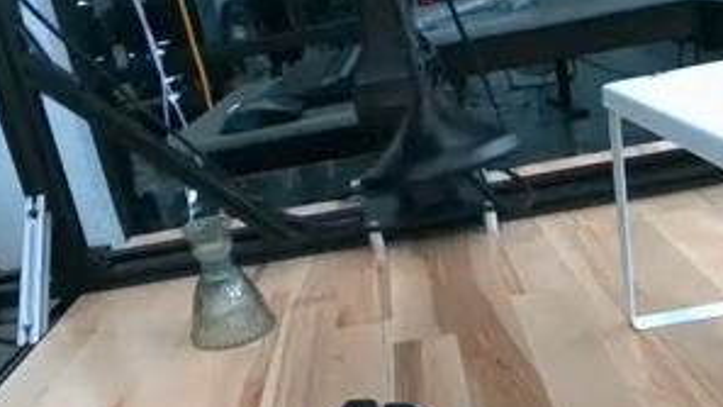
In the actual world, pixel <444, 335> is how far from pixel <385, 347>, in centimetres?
4.2
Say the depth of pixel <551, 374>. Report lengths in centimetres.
47.8
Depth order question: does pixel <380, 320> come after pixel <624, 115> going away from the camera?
yes
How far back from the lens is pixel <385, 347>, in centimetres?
55.0
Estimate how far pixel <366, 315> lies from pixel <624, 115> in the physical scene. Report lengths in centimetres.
25.2
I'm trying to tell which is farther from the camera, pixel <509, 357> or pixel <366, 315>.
pixel <366, 315>
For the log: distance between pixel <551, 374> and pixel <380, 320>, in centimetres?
15.7
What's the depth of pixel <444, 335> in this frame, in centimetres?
55.5
